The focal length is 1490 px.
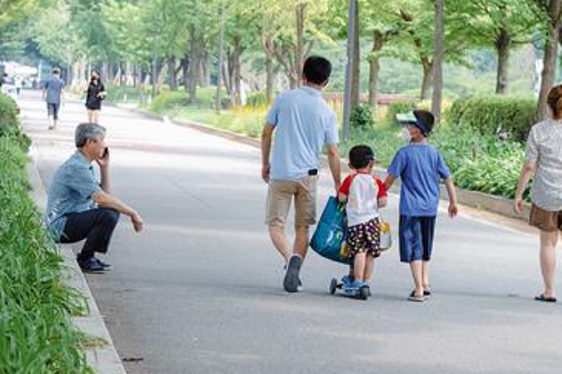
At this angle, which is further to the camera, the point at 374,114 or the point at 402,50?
the point at 402,50

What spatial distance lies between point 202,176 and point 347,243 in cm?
1511

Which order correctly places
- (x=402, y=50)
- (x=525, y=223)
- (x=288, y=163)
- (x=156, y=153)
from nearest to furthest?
1. (x=288, y=163)
2. (x=525, y=223)
3. (x=156, y=153)
4. (x=402, y=50)

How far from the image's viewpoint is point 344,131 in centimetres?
3867

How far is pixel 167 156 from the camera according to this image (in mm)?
33307

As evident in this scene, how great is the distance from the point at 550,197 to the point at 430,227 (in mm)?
1040

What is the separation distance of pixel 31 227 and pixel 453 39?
3701cm

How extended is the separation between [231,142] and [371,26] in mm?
8099

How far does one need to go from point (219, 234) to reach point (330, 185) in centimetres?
939

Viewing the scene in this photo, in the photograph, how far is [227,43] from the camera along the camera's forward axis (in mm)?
78443

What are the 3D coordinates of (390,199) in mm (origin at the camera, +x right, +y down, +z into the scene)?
(1612, 183, 22028)

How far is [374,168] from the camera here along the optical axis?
30103 mm

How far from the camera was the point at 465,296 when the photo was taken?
12123mm

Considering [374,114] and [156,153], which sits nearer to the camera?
[156,153]

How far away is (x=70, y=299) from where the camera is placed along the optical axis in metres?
8.81

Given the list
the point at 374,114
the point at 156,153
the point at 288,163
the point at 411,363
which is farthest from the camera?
the point at 374,114

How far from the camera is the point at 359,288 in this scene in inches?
460

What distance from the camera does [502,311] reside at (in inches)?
443

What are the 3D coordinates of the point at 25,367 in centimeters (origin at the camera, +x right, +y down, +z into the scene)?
(-90, 64, 542)

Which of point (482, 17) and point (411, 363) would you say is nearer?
point (411, 363)

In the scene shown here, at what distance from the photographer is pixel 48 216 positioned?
12438 mm

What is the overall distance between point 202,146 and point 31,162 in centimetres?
1284

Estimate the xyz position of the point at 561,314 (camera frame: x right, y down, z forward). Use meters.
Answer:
(2.11, 0.97, 11.22)
